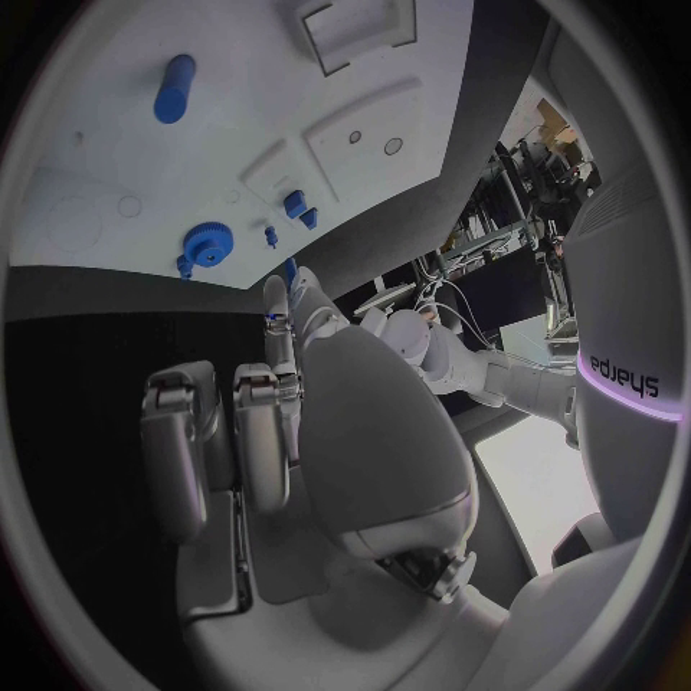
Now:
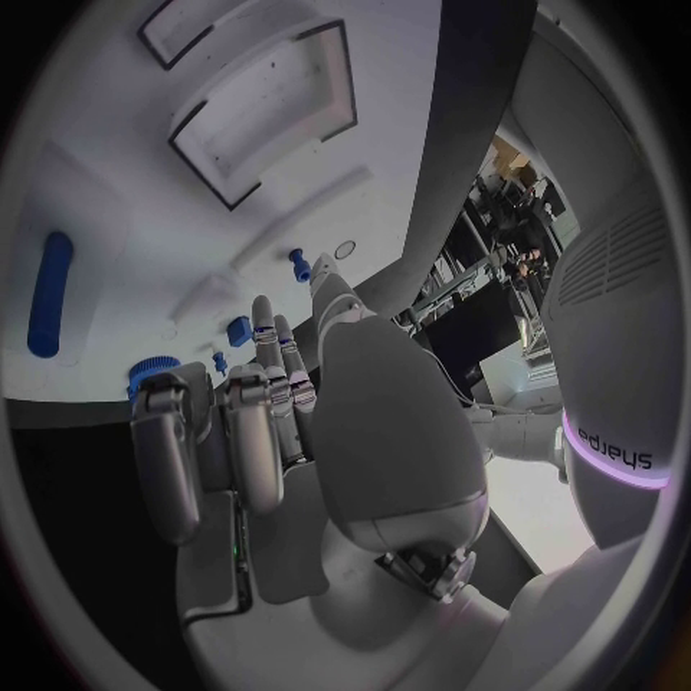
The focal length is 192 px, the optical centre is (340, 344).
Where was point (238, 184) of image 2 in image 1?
[334, 60]
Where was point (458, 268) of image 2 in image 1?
[491, 226]
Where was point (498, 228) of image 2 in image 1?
[538, 199]
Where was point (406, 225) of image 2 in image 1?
[446, 142]
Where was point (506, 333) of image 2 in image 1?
[532, 302]
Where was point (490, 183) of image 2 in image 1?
[534, 151]
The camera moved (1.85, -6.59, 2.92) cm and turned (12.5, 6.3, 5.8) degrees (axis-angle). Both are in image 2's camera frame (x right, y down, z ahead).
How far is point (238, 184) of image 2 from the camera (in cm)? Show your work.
Match in image 1: (334, 60)
Lens distortion: too large to triangulate
Depth ~ 6.5 cm
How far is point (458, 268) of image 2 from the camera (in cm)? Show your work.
Match in image 1: (491, 226)
Lens distortion: too large to triangulate
Depth ~ 134.5 cm
